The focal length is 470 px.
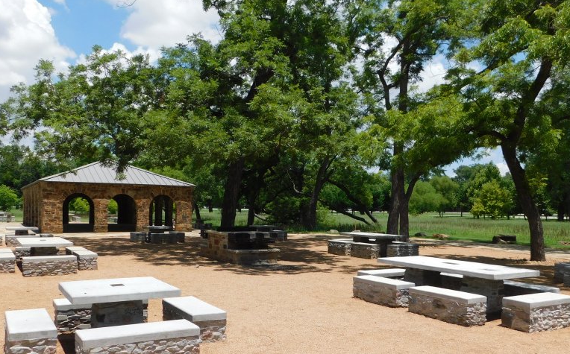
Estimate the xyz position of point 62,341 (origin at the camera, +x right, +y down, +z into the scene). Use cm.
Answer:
(-260, 193, 543)

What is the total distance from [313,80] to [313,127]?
236cm

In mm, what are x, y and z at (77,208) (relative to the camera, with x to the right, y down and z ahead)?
(-22713, 3428, 50961)

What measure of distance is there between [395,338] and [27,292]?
251 inches

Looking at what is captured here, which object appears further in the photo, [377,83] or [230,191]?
[377,83]

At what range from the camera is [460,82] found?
13288 mm

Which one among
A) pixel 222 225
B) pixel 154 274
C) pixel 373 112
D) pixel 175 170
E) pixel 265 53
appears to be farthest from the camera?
pixel 175 170

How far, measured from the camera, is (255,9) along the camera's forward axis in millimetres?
14599

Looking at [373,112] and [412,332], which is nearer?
[412,332]

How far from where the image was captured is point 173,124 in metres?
12.8

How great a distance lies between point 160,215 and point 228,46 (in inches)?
786

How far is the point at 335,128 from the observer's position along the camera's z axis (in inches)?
539

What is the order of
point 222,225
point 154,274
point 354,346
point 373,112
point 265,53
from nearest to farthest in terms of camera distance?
1. point 354,346
2. point 154,274
3. point 265,53
4. point 222,225
5. point 373,112

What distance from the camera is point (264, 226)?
20313 mm

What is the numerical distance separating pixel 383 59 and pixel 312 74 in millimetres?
5780

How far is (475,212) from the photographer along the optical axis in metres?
46.7

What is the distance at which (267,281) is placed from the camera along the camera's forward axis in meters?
9.77

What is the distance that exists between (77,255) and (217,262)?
3488 millimetres

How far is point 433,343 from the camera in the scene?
18.0 feet

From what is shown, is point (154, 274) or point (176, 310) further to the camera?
point (154, 274)

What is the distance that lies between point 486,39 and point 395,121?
353 centimetres

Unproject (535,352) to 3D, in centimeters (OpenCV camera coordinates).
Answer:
(282, 198, 531)

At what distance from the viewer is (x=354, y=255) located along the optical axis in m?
15.1
